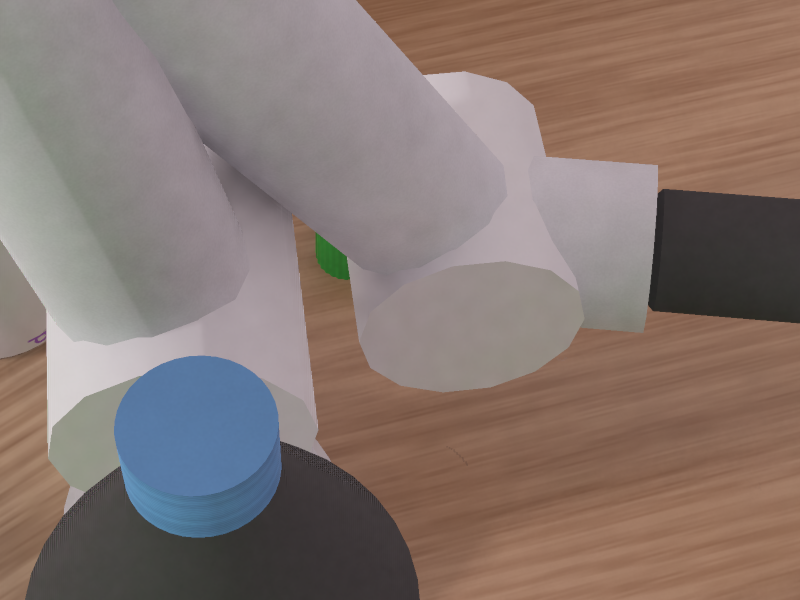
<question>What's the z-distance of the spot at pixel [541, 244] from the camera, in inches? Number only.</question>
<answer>21.5</answer>
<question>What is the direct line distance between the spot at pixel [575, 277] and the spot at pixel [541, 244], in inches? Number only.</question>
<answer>0.8</answer>
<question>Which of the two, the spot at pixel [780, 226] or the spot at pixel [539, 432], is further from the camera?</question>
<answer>spot at pixel [539, 432]</answer>
